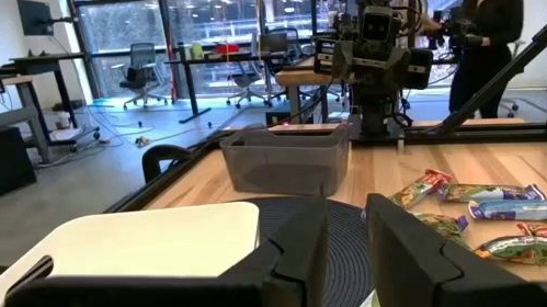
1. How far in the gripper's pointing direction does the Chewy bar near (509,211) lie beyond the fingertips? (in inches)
11.7 inches.
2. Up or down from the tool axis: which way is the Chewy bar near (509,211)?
Down.
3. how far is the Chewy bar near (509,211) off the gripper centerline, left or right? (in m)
Right: 0.233 metres.
